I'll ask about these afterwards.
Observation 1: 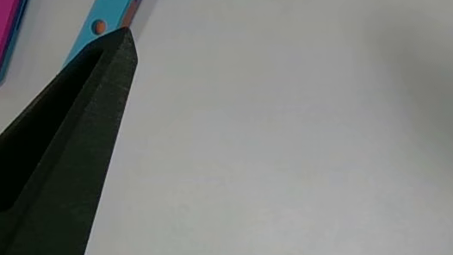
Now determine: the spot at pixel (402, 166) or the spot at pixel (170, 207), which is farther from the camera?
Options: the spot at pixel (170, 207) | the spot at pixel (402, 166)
the spot at pixel (170, 207)
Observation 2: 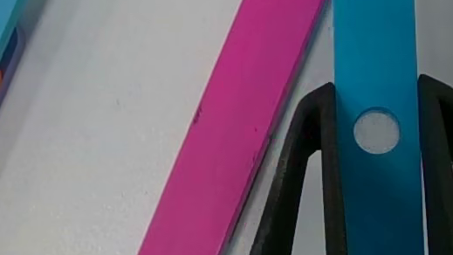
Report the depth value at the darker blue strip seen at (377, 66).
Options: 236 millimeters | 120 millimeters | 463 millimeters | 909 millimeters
120 millimeters
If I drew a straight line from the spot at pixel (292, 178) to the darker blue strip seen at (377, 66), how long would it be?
34 millimeters
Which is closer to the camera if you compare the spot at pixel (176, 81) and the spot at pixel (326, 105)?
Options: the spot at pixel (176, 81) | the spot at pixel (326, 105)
the spot at pixel (326, 105)
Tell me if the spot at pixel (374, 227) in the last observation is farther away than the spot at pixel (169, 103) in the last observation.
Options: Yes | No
No
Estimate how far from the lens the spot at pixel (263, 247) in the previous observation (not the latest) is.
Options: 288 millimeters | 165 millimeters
288 millimeters
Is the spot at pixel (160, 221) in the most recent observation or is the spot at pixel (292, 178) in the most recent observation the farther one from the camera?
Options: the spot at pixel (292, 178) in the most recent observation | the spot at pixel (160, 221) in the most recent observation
the spot at pixel (160, 221) in the most recent observation
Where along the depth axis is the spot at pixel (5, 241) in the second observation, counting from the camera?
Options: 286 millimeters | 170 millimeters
170 millimeters
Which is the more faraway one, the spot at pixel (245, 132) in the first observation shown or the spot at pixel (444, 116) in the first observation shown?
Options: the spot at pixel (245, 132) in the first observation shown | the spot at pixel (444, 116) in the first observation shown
the spot at pixel (245, 132) in the first observation shown
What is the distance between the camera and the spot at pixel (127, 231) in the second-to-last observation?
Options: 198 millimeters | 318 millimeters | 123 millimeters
318 millimeters
